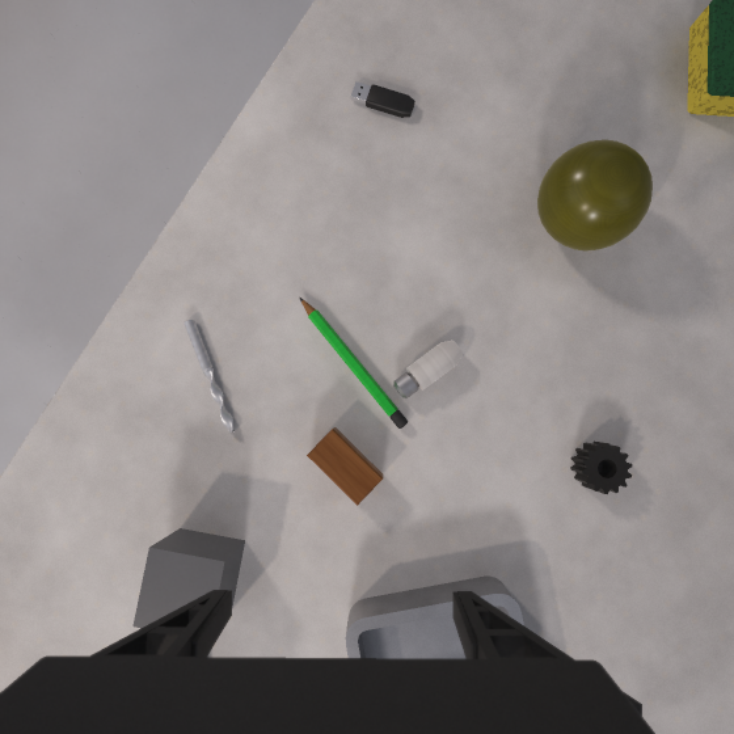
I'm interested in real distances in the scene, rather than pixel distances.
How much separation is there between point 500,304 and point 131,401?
10.47 inches

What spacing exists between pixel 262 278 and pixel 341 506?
168mm

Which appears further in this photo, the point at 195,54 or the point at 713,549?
the point at 195,54

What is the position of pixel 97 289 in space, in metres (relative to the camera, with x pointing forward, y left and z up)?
(1.084, 0.600, 0.174)

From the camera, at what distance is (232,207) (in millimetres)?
350

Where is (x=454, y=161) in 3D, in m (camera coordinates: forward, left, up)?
(0.350, -0.063, 0.147)

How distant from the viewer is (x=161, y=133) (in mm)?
1112

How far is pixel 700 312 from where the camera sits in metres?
0.338

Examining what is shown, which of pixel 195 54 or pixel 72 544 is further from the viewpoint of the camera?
pixel 195 54

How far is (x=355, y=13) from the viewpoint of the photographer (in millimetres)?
361

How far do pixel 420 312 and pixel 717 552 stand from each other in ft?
0.837

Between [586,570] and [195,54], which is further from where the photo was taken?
[195,54]

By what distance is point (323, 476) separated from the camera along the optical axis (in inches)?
13.11

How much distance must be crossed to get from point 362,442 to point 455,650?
14.8cm

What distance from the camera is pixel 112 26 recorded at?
44.70 inches

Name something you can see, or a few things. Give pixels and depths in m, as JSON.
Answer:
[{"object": "plug", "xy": [429, 368], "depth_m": 0.319}, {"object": "block", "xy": [345, 465], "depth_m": 0.311}, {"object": "cube", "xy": [186, 572], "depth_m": 0.285}, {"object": "ball", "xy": [595, 194], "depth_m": 0.282}, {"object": "gear", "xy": [610, 467], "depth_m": 0.320}, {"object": "pencil", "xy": [354, 365], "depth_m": 0.331}]

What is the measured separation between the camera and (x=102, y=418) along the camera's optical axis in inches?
13.34

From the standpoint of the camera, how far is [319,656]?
32.3cm
